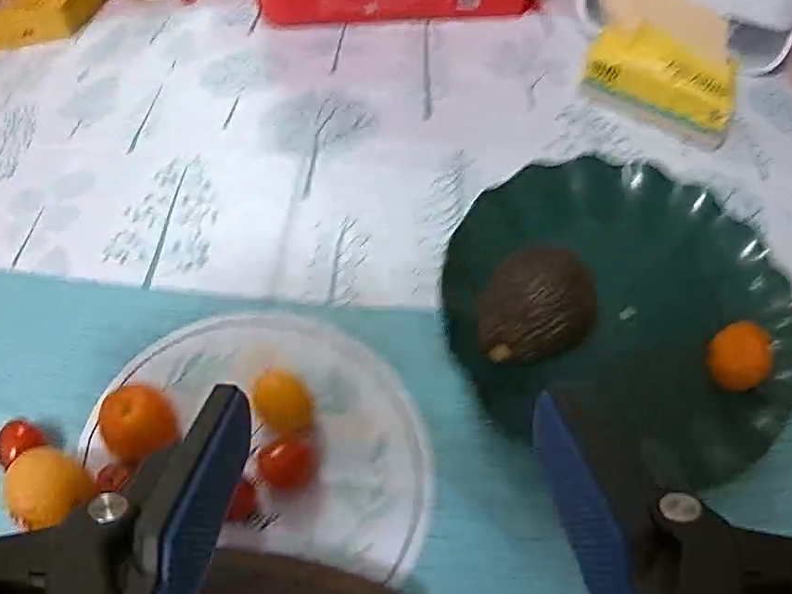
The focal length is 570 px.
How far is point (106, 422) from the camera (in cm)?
26.0
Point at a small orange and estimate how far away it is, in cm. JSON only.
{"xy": [740, 355], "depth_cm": 27.4}
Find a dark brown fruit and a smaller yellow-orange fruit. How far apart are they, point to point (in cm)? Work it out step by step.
Dark brown fruit: pixel (539, 304), depth ≈ 28.0 cm
Smaller yellow-orange fruit: pixel (281, 399), depth ≈ 27.8 cm
Gap in the image plane ≈ 14.0 cm
Depth gap = 28.0 - 27.8 = 0.2 cm
Total distance = √(gap in the image plane² + depth gap²) = √(14.0² + 0.2²) = 14.0 cm
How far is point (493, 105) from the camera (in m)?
0.460
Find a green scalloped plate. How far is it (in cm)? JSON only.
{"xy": [669, 239], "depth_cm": 35.9}
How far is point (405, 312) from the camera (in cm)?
33.8
